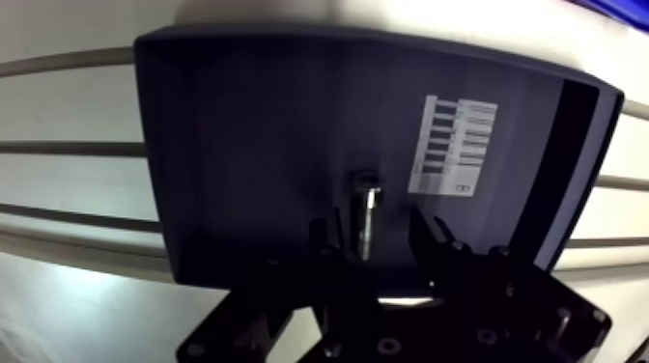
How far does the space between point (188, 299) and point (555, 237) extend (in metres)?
0.218

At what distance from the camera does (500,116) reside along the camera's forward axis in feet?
0.510

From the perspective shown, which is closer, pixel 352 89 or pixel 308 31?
pixel 308 31

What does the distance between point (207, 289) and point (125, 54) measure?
139mm

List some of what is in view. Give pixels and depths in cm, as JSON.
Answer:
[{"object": "white label", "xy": [455, 145], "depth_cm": 16.4}]

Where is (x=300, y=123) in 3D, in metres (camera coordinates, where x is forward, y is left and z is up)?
(0.162, 0.004, 0.027)

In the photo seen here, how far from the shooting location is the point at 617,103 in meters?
0.124

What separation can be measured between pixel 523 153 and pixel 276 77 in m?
0.126

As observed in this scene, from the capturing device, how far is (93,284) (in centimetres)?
21.4

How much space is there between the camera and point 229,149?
0.555 feet

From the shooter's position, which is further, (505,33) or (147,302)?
(147,302)

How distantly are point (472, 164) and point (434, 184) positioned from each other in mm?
22

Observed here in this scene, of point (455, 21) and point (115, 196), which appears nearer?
point (455, 21)

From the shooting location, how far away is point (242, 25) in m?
0.136

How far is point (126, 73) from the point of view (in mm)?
156

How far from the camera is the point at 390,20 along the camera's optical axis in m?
0.142

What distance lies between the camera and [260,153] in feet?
0.558

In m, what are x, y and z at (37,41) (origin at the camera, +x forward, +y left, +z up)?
(0.143, 0.143, 0.075)
